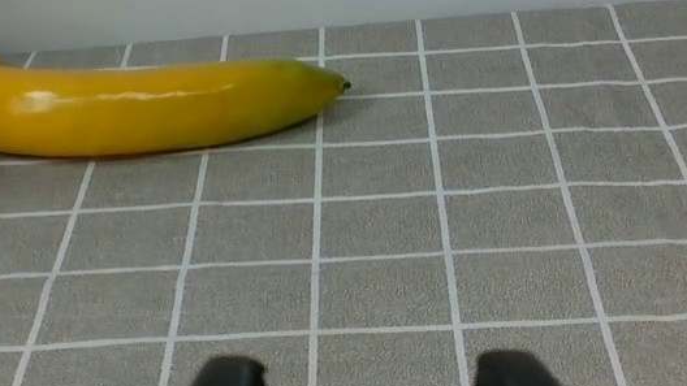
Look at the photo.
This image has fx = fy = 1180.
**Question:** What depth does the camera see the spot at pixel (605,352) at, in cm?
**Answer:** 38.2

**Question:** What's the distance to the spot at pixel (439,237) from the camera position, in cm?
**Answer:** 43.7

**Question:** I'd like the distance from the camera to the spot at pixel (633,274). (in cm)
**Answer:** 41.2

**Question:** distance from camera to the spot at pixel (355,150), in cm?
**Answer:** 48.9

